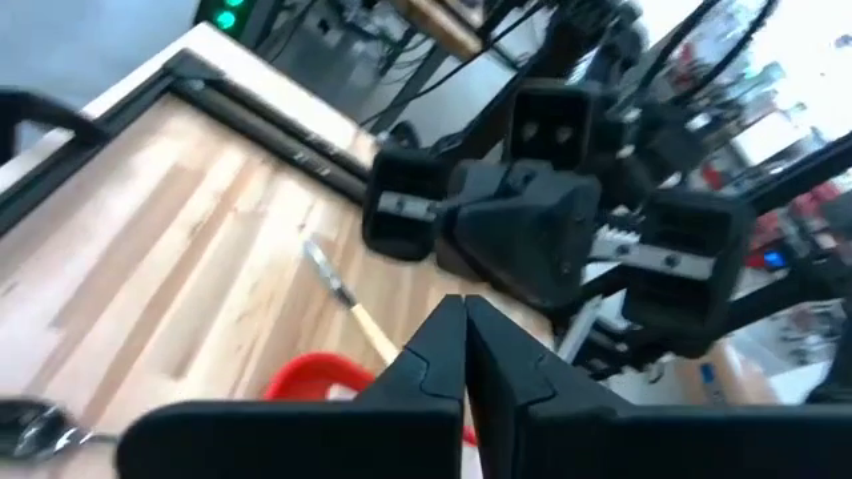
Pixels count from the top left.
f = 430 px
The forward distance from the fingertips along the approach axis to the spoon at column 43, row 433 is 5.8 in.
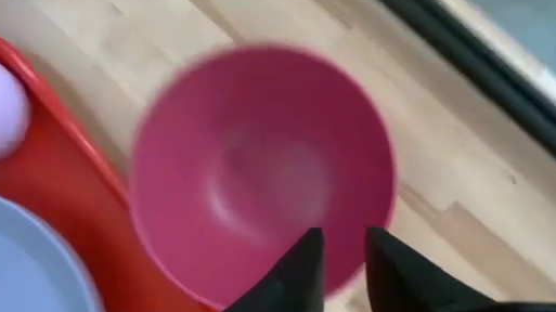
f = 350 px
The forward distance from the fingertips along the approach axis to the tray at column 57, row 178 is 6.4 in.
